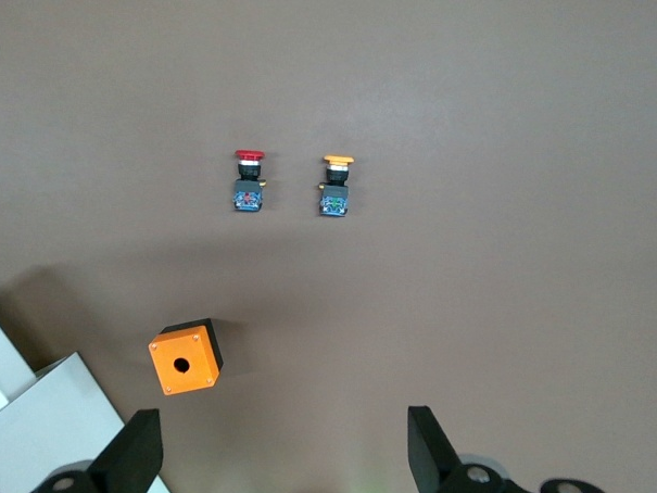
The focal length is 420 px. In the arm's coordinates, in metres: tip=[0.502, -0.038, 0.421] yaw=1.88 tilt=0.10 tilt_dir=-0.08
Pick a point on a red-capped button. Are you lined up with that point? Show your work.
Red-capped button: pixel (245, 154)
Where the gripper would land: (312, 240)
Error right in the picture ≈ -0.083 m
Error up in the picture ≈ 0.117 m
Picture right, in the arm's axes = (cos(yaw), sin(yaw)) = (cos(1.88), sin(1.88)) = (-0.304, 0.953)
Picture up, in the arm's axes = (-sin(yaw), cos(yaw)) = (-0.953, -0.304)
Move = error right * picture right + error up * picture up = -0.083 * (-0.304, 0.953) + 0.117 * (-0.953, -0.304) = (-0.086, -0.115) m
Goal = tip + move = (0.502, -0.038) + (-0.086, -0.115) = (0.416, -0.153) m
Length of the move = sqrt((-0.086)^2 + (-0.115)^2) = 0.144 m
Lined up (within 0.02 m)? 0.144 >= 0.02, so no
